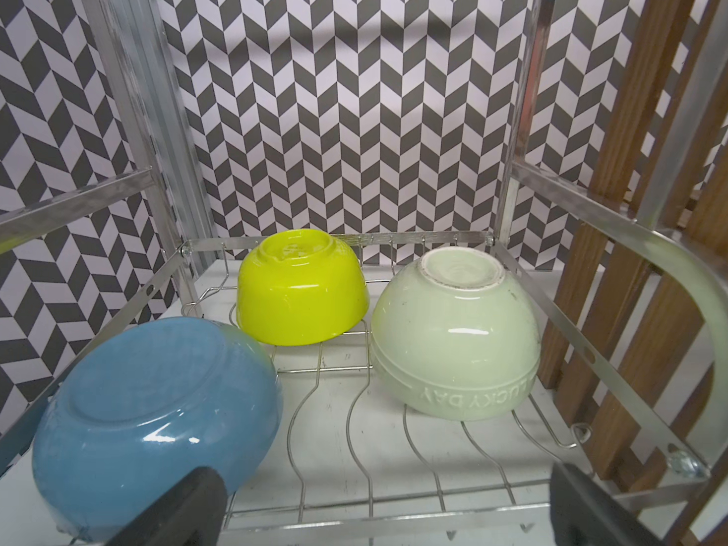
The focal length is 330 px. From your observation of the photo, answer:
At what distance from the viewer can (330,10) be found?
0.358 metres

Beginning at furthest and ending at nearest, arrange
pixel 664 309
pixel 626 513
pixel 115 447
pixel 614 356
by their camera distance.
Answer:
pixel 614 356, pixel 664 309, pixel 115 447, pixel 626 513

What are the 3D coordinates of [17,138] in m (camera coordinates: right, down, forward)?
(-0.274, -0.100, 0.259)

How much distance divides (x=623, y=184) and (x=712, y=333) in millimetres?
101

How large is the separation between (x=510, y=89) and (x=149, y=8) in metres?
0.397

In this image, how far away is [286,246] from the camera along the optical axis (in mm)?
294

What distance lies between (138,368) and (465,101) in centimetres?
39.9

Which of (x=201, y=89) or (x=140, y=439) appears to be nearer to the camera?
(x=140, y=439)

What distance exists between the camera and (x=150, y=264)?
406 mm

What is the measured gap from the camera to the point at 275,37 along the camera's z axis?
37.2cm

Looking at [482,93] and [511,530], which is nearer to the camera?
[511,530]

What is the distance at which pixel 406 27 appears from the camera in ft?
1.184

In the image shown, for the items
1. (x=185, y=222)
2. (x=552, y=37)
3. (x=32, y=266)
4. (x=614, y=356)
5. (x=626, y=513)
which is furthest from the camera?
(x=185, y=222)

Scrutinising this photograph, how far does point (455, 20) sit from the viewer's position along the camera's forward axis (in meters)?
0.357

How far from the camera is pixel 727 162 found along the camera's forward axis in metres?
0.142

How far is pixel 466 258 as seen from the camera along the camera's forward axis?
22.6 centimetres

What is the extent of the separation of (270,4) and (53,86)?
8.63 inches

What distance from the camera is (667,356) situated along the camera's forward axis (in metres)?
0.175

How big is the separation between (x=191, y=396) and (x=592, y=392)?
260 millimetres

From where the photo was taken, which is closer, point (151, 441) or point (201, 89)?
point (151, 441)

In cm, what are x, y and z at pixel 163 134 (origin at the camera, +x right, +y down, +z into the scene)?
(-24.0, -15.5, 39.7)

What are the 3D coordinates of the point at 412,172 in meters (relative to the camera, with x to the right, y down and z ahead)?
(0.064, -0.120, 0.432)
